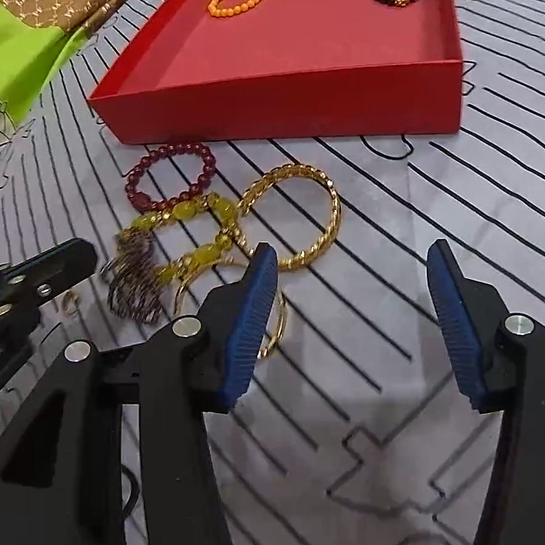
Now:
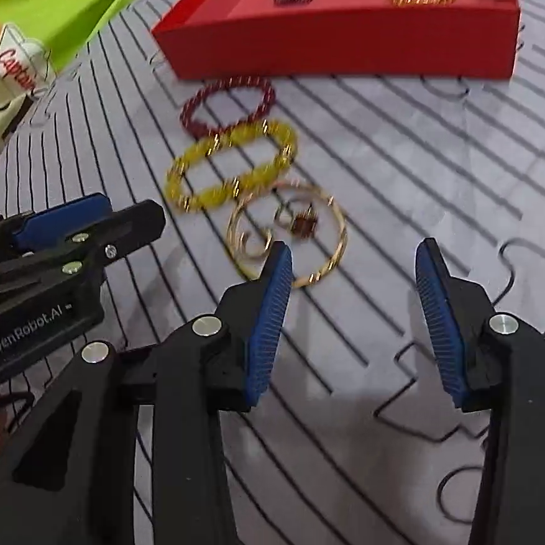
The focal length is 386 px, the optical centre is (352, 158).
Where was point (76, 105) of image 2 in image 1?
[30, 167]
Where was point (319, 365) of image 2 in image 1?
[271, 446]
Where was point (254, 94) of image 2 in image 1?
[195, 161]
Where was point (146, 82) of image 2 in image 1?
[93, 145]
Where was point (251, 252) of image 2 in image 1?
hidden
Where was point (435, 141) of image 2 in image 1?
[376, 212]
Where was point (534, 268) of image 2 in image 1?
hidden
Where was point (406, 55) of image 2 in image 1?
[342, 116]
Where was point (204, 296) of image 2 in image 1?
hidden
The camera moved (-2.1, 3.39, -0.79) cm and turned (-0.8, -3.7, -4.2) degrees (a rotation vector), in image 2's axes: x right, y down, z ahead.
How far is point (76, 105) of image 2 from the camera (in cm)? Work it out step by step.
Match in image 1: (30, 167)
Lens distortion: too large to triangulate
Estimated depth ≈ 29.7 cm
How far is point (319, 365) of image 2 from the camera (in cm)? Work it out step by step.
Match in image 1: (271, 446)
Lens distortion: too large to triangulate
Estimated depth ≈ 13.8 cm
